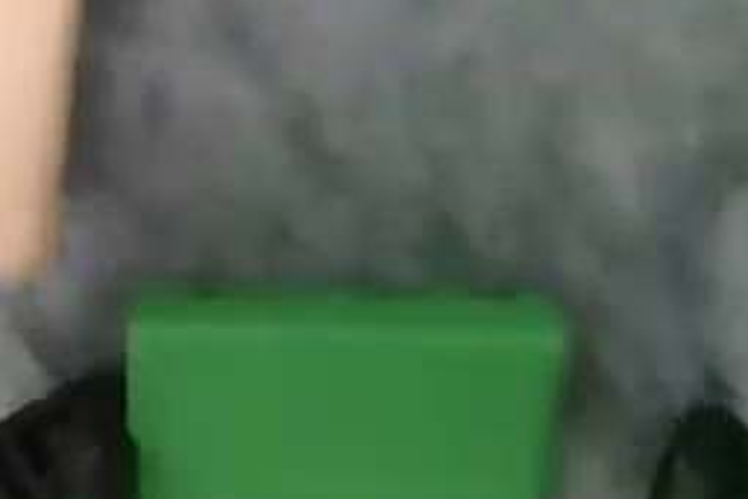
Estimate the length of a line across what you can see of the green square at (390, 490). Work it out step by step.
Actual size ≈ 3.5 cm
Endpoints: (143, 488), (545, 492)
Size in pixels = √((545 - 143)² + (492 - 488)²) = 402 px
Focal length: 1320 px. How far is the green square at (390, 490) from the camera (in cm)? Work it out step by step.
Depth = focal length · actual size / size in pixels = 1320 · 3.5 / 402 = 11.5 cm
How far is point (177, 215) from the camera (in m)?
0.110
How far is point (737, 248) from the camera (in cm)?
10.9
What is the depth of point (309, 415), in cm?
11.2
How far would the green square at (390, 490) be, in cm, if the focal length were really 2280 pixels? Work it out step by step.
Depth = focal length · actual size / size in pixels = 2280 · 3.5 / 402 = 19.9 cm
